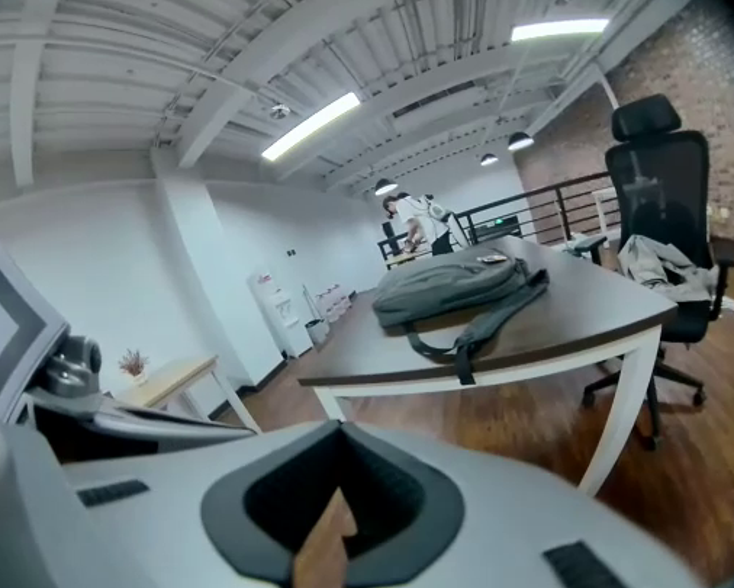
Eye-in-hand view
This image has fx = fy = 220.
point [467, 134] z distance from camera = 454.3 cm
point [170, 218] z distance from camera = 164.3 cm
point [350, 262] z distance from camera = 511.5 cm
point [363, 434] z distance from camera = 8.6 cm
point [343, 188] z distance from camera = 574.8 cm
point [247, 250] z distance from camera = 266.5 cm
